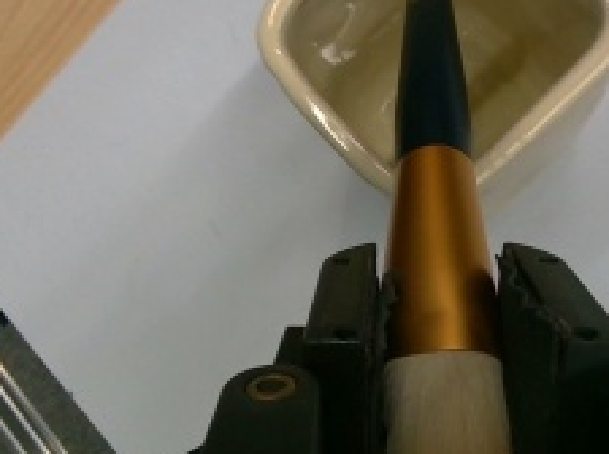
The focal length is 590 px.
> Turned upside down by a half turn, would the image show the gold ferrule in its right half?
no
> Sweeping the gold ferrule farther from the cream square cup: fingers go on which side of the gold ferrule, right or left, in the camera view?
left
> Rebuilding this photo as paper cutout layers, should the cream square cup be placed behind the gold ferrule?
yes
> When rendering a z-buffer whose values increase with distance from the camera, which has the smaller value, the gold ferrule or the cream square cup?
the gold ferrule
